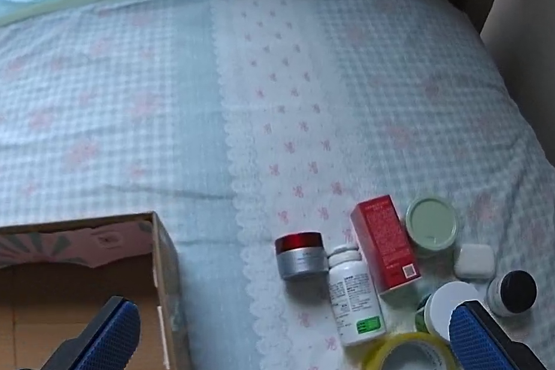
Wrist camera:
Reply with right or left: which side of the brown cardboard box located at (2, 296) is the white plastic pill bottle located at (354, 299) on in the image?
right
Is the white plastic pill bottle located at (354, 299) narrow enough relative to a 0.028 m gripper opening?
no
